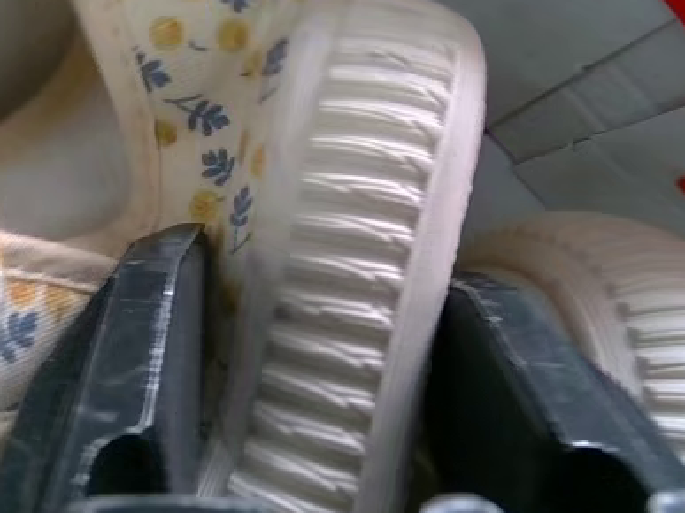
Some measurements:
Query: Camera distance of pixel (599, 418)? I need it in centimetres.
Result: around 7 centimetres
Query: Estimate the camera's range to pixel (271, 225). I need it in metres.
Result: around 0.08 metres
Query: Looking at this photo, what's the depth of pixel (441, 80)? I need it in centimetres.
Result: around 8 centimetres
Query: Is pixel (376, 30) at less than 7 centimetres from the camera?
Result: no
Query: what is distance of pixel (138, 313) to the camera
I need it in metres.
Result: around 0.07 metres
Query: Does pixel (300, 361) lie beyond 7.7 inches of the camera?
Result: no
